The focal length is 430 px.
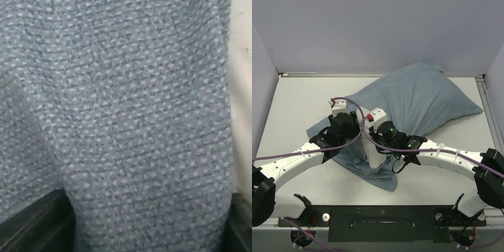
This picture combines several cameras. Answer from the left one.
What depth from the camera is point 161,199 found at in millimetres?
118

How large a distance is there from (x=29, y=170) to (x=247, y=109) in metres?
0.075

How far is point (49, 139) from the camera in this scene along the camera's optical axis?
12.8cm

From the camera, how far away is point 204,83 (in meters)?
0.121

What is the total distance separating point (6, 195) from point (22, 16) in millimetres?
61

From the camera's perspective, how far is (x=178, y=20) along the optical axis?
129 millimetres

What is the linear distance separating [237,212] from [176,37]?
0.054 meters

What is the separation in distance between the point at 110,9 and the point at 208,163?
5.7 cm

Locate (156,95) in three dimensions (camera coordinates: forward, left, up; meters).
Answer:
(0.124, -0.009, 0.009)

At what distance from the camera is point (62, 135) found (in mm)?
127

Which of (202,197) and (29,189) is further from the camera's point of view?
(29,189)

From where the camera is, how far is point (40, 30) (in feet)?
0.460

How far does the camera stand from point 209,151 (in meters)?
0.117

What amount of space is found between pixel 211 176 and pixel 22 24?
0.077 m

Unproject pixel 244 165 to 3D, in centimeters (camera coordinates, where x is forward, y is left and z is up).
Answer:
(12.9, -3.7, -1.2)

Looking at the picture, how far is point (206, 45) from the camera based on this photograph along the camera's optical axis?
0.124 m

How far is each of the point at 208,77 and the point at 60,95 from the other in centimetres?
4.5

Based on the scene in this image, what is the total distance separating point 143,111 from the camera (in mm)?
123

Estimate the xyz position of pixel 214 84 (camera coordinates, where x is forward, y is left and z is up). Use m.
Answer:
(0.120, -0.025, 0.012)
